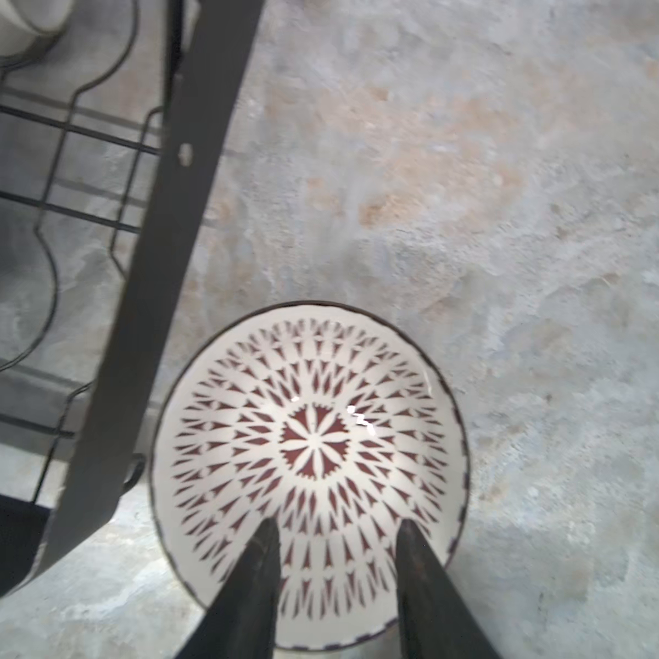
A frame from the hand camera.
[request] How far ahead of the fingertips, along the approach axis, is the rack at pixel (157, 285)? I need it in centimetres.
[reply] 8.3 cm
[request] What's the approach distance from the fingertips to the bowl at pixel (311, 457)? I need it in centimetres.
[reply] 7.3 cm
[request] left or right to line up w/ the bowl at pixel (311, 457)?
[reply] left
[request] Relative to my gripper, is the rack at pixel (157, 285) on the left or the right?
[reply] left
